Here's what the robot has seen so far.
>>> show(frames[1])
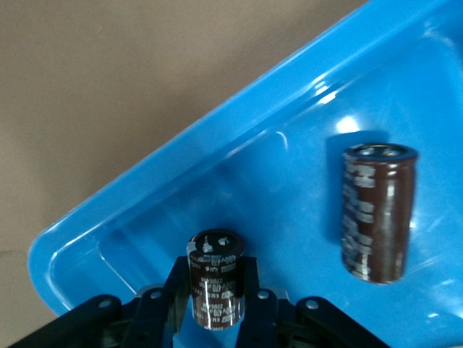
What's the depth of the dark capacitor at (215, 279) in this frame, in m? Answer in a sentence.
The depth is 0.14 m.
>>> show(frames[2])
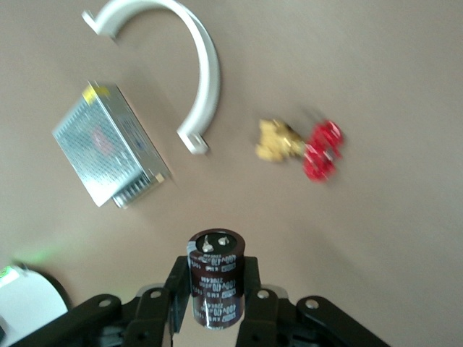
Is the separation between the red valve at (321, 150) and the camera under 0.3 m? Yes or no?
yes
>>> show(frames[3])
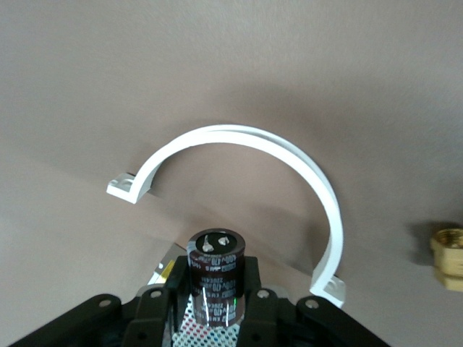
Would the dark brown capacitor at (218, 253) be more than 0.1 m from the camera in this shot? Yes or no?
yes
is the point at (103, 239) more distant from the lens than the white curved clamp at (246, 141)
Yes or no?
yes
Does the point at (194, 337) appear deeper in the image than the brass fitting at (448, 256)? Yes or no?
yes
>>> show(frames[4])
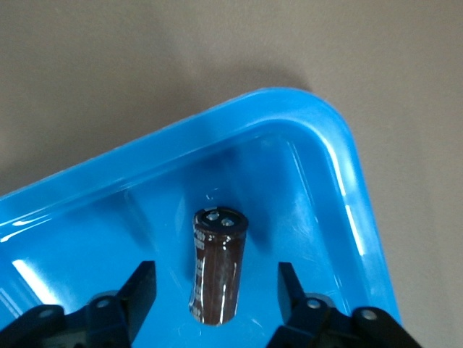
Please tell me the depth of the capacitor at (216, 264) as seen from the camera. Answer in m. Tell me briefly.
Depth: 0.14 m.
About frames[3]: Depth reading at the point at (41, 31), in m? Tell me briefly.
Roughly 0.20 m.
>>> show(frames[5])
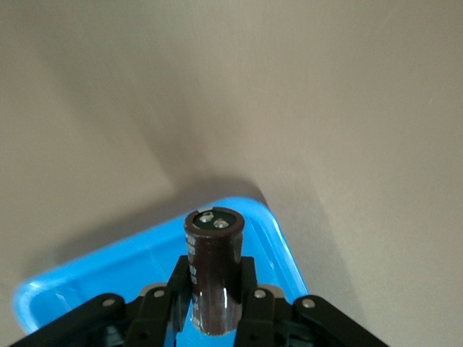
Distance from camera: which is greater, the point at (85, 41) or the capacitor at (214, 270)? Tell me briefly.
the point at (85, 41)
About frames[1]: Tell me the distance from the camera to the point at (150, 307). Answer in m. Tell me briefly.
0.11 m from the camera.
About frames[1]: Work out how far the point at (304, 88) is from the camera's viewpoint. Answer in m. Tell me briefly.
Estimated at 0.10 m.
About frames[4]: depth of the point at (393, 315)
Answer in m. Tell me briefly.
Estimated at 0.15 m.
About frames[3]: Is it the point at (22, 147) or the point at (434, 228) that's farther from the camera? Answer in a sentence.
I think the point at (22, 147).
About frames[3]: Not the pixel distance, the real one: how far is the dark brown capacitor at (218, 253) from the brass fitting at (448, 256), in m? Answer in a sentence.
I get 0.15 m.
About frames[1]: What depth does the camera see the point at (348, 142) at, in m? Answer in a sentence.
It's about 0.14 m away.
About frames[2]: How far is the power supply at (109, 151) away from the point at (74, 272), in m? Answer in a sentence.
The distance is about 0.27 m.
